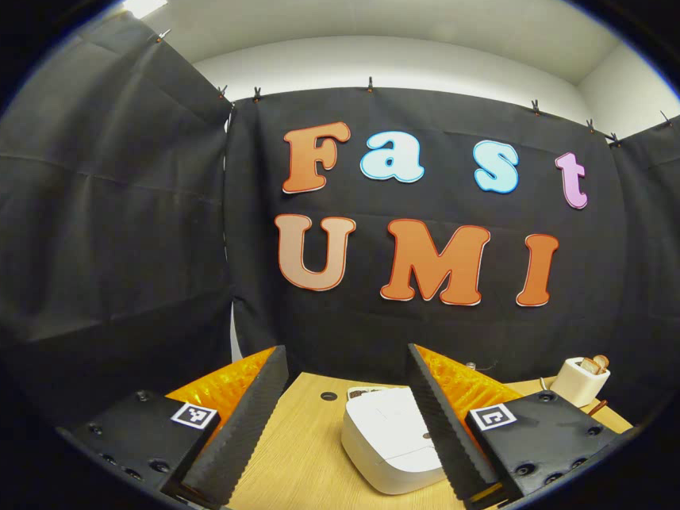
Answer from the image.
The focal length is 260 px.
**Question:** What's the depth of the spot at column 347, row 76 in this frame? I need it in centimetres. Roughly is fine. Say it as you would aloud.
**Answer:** eighty-six centimetres

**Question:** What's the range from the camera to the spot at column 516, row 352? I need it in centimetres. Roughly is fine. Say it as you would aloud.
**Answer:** seventy-three centimetres

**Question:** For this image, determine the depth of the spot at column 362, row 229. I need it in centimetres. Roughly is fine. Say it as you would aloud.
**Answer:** eighty-five centimetres

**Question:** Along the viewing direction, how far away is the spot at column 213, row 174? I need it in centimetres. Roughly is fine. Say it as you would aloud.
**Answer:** eighty-nine centimetres

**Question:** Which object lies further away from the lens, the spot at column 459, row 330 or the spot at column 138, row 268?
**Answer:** the spot at column 459, row 330

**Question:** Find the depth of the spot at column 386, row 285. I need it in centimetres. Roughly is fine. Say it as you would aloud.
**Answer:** eighty-four centimetres

